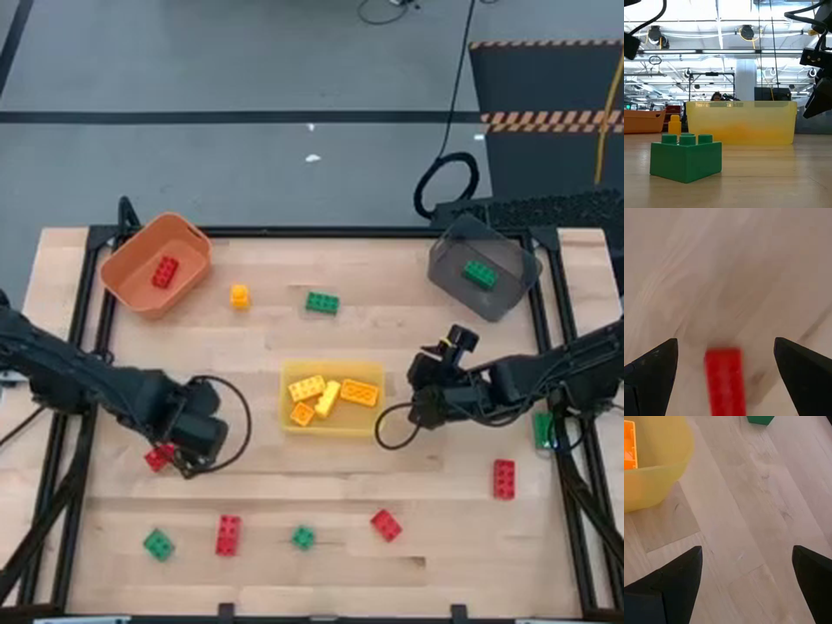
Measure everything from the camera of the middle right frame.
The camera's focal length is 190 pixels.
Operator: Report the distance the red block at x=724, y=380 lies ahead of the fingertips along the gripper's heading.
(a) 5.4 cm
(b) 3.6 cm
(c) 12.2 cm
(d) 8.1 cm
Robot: (b) 3.6 cm
